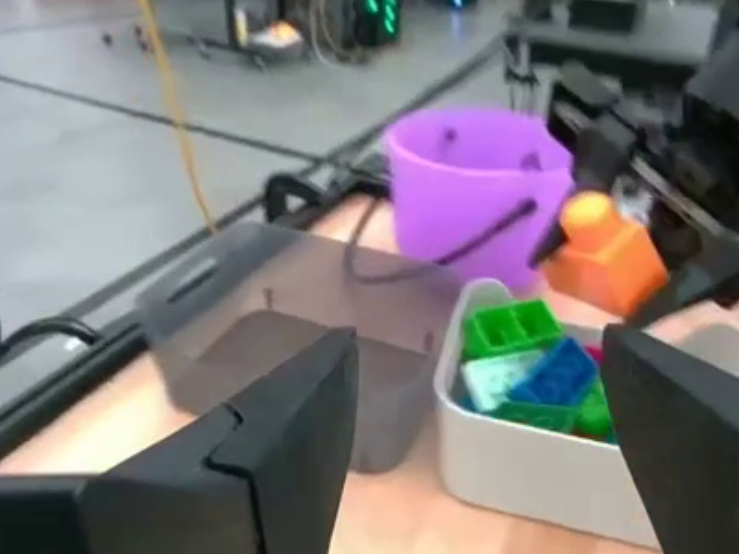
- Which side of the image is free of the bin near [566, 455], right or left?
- Left
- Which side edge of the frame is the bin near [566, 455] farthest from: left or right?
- Left
